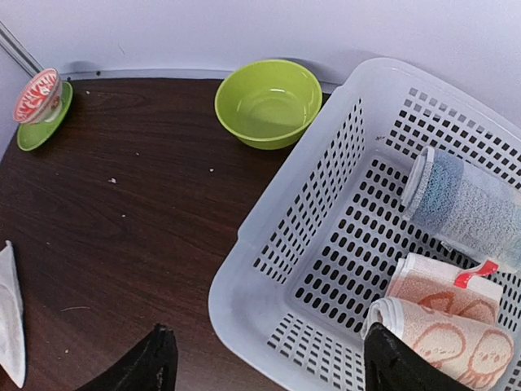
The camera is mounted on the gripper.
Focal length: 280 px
In this image, the closer of the white slotted basket seen at (301,212) and the patterned towel seen at (444,337) to the gripper's fingertips is the white slotted basket.
Side of the gripper the small red tag is on (as seen in the image): right
